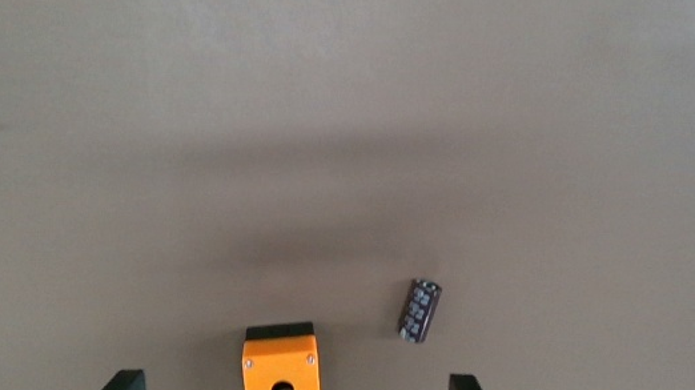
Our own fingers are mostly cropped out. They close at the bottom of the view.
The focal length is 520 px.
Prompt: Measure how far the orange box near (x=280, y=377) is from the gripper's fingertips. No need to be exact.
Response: 351 millimeters

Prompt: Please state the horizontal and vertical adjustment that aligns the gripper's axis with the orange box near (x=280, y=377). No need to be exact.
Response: left 40 millimeters and down 149 millimeters

